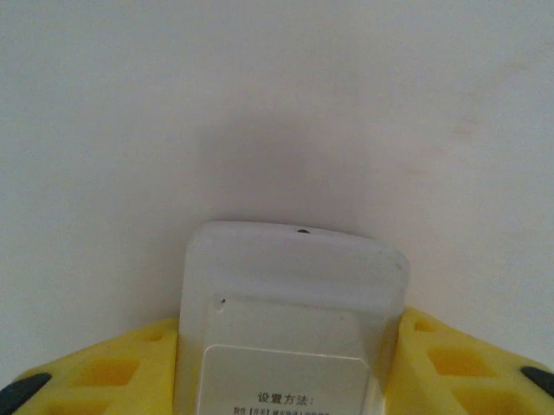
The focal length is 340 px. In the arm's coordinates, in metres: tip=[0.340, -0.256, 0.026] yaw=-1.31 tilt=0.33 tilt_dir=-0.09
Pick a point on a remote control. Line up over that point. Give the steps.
Remote control: at (294, 295)
Spot straight below the gripper: (283, 333)
Gap right in the image ~ 0.001 m
Gap up in the image ~ 0.015 m
Image right, in the arm's axes = (cos(yaw), sin(yaw)) = (cos(-1.31), sin(-1.31)) = (0.258, -0.966)
Image up, in the arm's axes = (-sin(yaw), cos(yaw)) = (0.966, 0.258)
Move = gap right * image right + gap up * image up = 0.001 * (0.258, -0.966) + 0.015 * (0.966, 0.258) = (0.015, 0.003) m
Goal = tip + move = (0.340, -0.256) + (0.015, 0.003) = (0.355, -0.253) m
Distance to move = sqrt(0.015**2 + 0.003**2) = 0.015 m
Already lined up (within 0.02 m)? 0.015 < 0.02, so yes
